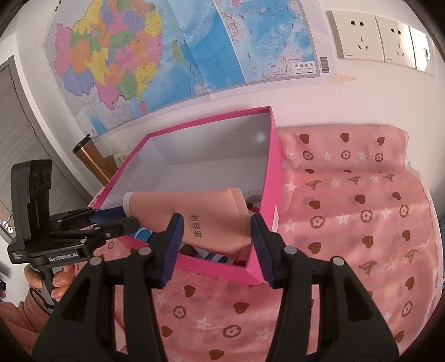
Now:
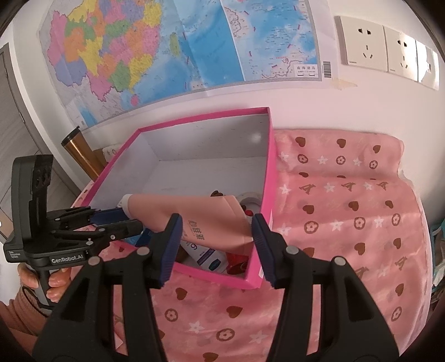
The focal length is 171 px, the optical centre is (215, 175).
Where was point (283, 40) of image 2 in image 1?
[279, 40]
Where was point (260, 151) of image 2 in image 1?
[265, 150]
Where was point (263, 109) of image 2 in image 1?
[265, 108]
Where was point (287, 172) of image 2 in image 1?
[293, 169]
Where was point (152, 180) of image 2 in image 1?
[163, 183]
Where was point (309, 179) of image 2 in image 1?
[315, 175]
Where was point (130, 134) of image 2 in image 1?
[140, 140]
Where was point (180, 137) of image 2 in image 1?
[187, 141]
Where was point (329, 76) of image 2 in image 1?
[327, 71]
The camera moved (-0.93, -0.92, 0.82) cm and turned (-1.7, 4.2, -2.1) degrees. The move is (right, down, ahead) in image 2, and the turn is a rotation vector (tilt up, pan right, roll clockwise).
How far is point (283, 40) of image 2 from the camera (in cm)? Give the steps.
In image 1: (279, 40)
Lens distortion: too large to triangulate
Estimated depth ≈ 18.4 cm
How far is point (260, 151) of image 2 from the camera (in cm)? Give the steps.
In image 1: (265, 150)
Lens distortion: small
Without the rotation = (265, 150) rotated by (1.7, -4.2, 2.1) degrees = (253, 147)
Shift in x = 253 − 260 = -7 px, too small to triangulate
Estimated depth ≈ 31.6 cm
